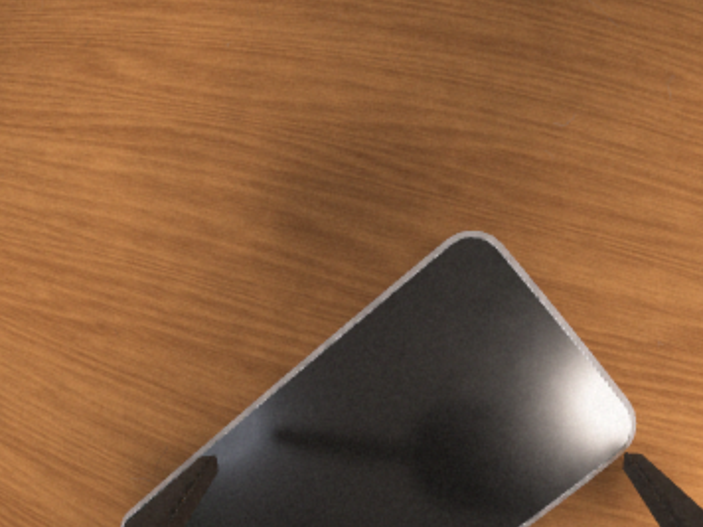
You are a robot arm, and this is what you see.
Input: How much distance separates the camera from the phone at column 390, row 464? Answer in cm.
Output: That's 15 cm.
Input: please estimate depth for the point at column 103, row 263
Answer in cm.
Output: About 19 cm from the camera.
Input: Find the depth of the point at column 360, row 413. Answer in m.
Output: Around 0.16 m.
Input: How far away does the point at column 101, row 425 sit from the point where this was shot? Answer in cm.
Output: Close to 19 cm.
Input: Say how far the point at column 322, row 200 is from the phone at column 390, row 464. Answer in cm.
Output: Roughly 8 cm.
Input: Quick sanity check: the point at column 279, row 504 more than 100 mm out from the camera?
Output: yep
